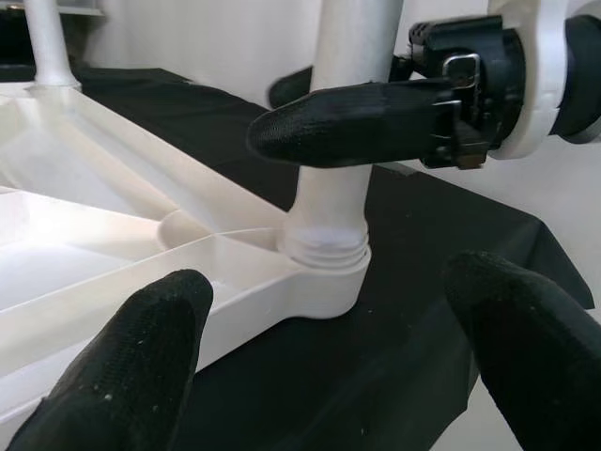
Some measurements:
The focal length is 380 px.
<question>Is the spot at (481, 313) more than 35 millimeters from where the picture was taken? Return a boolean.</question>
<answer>true</answer>
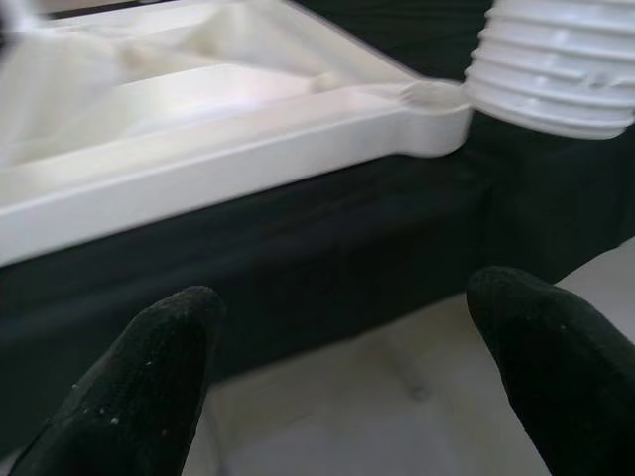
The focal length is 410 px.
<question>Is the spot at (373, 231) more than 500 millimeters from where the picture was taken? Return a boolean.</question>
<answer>false</answer>
